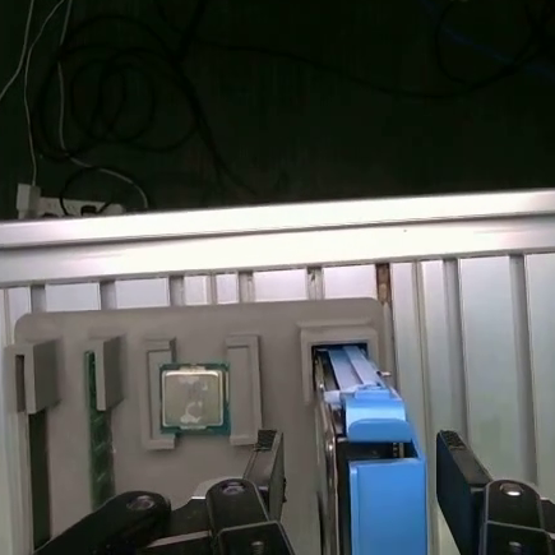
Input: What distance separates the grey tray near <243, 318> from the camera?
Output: Its depth is about 0.28 m.
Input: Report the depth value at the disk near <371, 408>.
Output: Maybe 0.14 m.
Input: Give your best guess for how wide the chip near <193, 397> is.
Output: Just about 0.04 m.
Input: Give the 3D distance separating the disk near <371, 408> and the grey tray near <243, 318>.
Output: About 0.15 m apart.
